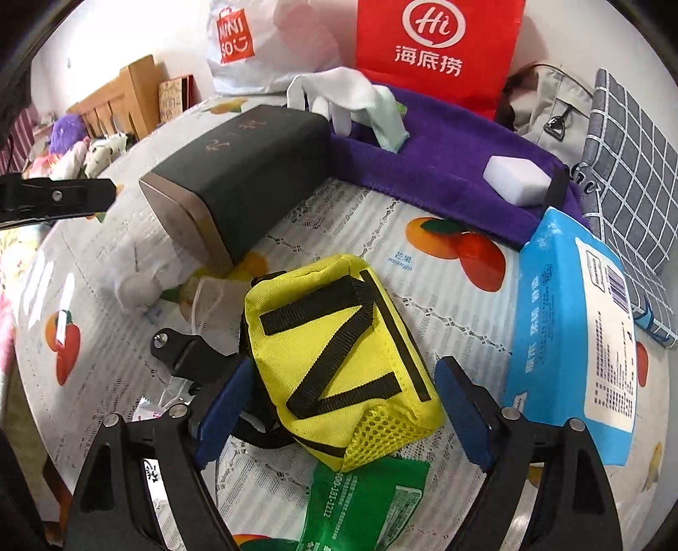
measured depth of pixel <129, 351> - 4.8in
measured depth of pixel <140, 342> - 5.0in
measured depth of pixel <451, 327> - 5.8in
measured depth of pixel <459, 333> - 5.7in
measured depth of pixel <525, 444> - 2.0in
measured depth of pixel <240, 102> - 12.4in
